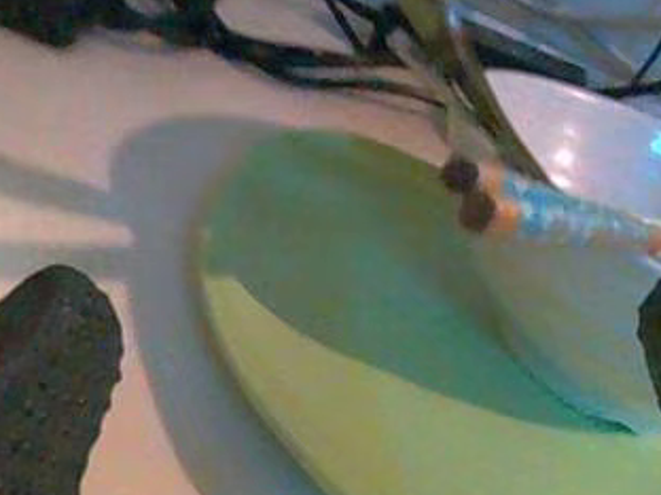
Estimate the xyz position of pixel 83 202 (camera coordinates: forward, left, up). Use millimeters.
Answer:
(267, 77, 14)

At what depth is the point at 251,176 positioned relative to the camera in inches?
11.54

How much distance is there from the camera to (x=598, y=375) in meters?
0.23

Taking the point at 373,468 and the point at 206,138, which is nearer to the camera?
the point at 373,468

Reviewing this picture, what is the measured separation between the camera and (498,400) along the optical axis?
246 millimetres

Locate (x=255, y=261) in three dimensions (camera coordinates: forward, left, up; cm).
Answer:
(24.9, 2.2, -0.4)

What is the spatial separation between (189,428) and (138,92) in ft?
0.63

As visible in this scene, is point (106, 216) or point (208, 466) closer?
point (208, 466)

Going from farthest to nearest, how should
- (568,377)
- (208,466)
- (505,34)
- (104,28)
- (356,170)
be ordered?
1. (505,34)
2. (104,28)
3. (356,170)
4. (568,377)
5. (208,466)

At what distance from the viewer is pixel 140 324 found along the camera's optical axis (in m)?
0.23

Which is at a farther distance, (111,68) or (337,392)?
(111,68)

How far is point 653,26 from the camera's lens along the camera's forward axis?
500 mm

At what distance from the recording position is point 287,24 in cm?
50.7

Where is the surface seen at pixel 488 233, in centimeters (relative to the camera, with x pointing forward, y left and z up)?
(13.4, -2.4, 0.2)

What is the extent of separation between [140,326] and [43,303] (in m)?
0.14

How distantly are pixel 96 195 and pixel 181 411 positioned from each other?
0.10 m

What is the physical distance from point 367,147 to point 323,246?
8.4cm

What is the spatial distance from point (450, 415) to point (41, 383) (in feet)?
0.55

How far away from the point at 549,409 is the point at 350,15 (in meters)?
0.35

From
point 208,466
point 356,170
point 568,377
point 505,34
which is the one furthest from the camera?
point 505,34

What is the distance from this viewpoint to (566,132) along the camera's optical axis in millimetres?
296

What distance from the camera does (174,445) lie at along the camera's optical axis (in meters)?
0.19

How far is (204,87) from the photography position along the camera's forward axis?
0.38 metres
